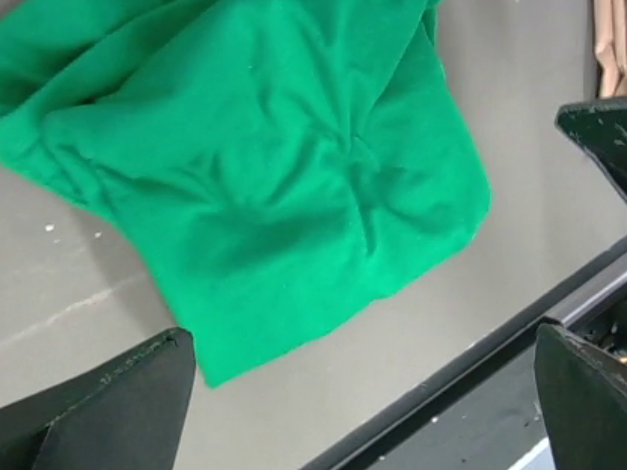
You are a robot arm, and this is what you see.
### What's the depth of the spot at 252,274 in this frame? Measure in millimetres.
About 286 millimetres.

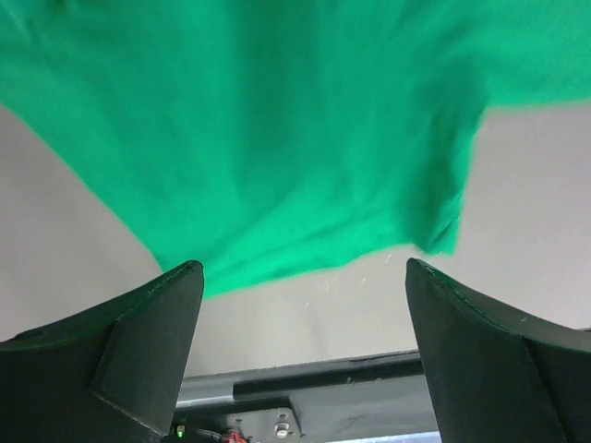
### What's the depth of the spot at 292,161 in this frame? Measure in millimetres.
About 166 millimetres.

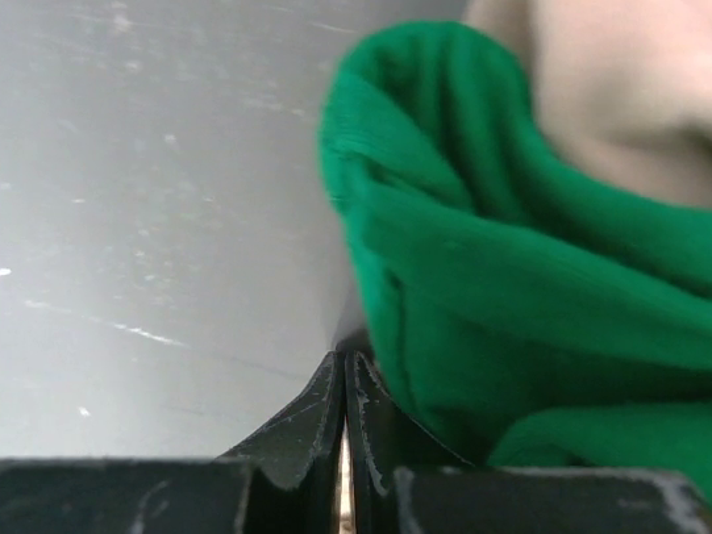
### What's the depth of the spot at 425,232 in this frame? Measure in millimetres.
About 97 millimetres.

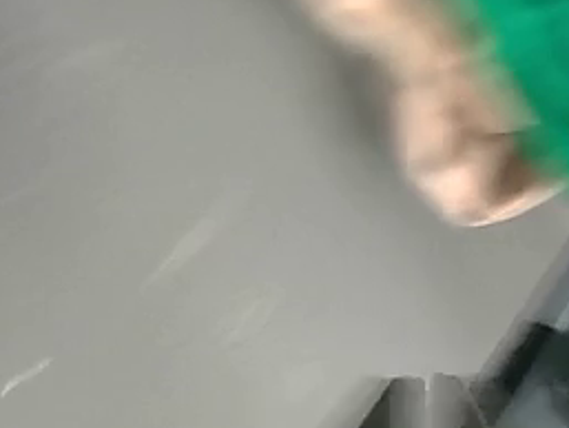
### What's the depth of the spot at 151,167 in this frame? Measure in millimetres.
About 224 millimetres.

